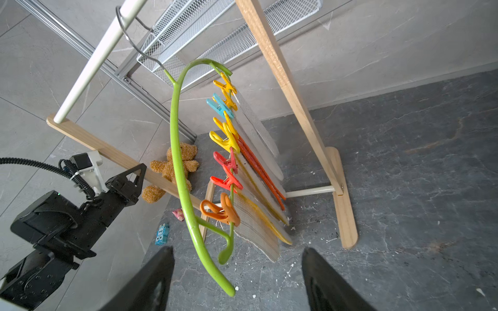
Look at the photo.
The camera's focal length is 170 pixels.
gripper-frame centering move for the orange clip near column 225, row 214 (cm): left by 1.9 / down by 7.2
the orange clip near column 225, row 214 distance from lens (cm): 22.0
